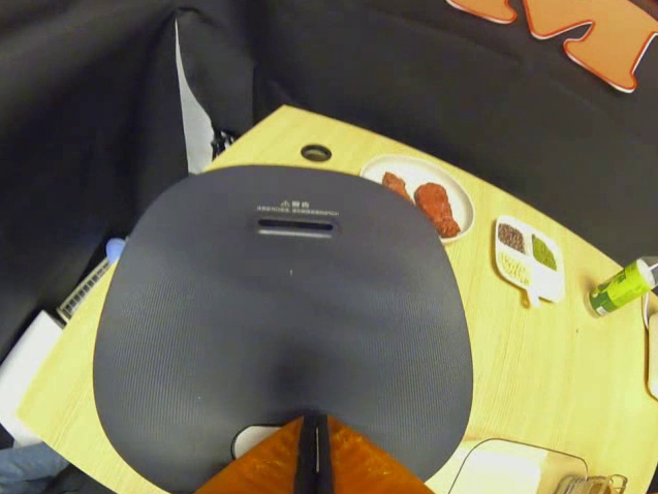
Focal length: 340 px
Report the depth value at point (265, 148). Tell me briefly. Its depth is about 23.4 inches.
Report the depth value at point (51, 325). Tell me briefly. Its depth is about 26.5 inches.
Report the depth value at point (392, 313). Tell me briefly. Its depth is about 6.6 inches.
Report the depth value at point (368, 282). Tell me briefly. Its depth is about 6.9 inches.
